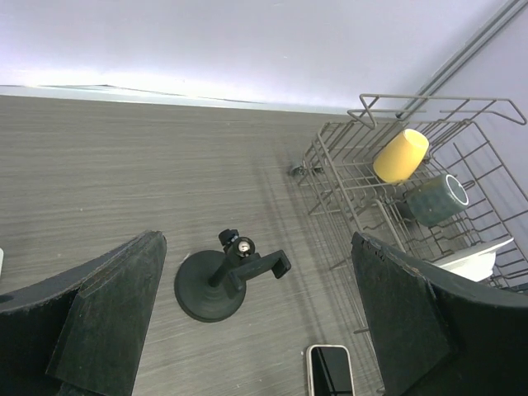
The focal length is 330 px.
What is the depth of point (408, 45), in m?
0.756
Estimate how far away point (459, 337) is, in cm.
7.2
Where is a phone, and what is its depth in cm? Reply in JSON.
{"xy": [328, 366], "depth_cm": 50.5}
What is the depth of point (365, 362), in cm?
54.1
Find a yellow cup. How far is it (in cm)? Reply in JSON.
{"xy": [400, 157], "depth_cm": 66.2}
